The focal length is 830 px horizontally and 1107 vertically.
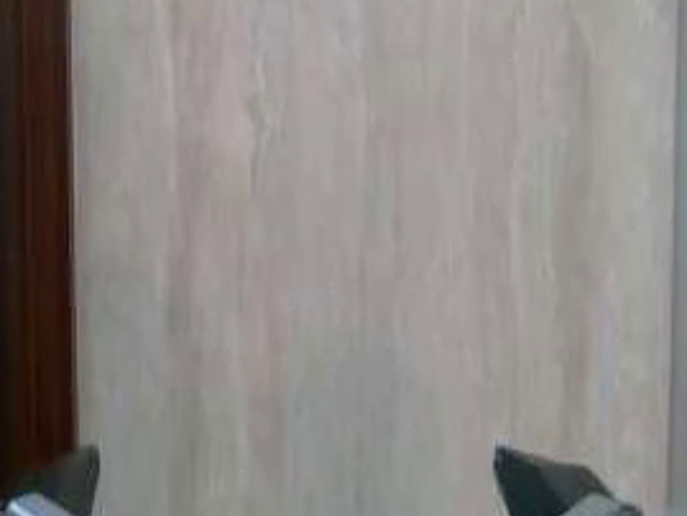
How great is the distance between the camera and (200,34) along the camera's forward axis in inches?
27.13

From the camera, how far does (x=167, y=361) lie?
2.325 ft

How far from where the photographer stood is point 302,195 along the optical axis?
710mm

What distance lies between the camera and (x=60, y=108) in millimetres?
661

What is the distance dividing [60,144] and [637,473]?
1.785 feet

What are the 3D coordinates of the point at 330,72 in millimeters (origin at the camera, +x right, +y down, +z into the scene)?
(-12, -120, 704)

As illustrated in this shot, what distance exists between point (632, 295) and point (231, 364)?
0.352m

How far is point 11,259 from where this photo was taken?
672mm

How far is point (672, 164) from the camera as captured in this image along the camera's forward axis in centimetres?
74.5

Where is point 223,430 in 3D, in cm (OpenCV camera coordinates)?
(-10.5, 11.1, 71.9)

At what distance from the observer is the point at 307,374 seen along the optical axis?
72.3 cm

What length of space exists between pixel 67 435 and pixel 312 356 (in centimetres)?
21.5

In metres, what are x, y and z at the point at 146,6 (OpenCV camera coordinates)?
(-0.167, -0.161, 0.682)

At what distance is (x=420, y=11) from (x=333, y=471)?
0.307 meters

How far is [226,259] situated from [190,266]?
0.102 ft

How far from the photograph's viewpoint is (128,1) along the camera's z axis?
2.231 ft

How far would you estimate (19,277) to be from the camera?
0.671 metres

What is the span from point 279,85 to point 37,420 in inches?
11.64
